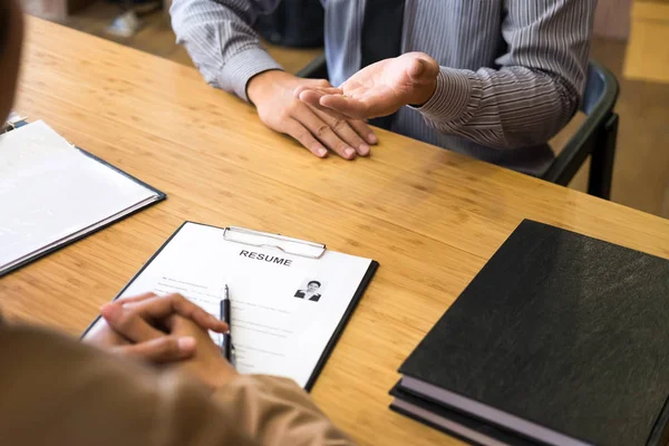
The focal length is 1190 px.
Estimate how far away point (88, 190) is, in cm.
146.2
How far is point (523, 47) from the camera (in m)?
1.675
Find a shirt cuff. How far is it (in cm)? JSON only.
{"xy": [245, 70], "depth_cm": 171.7}
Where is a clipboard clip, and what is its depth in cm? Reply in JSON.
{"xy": [274, 242], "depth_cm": 136.6}
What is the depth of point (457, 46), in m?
1.773
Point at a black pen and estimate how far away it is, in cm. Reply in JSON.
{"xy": [226, 320], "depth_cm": 124.0}
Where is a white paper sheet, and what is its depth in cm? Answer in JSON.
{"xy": [259, 297], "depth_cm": 128.3}
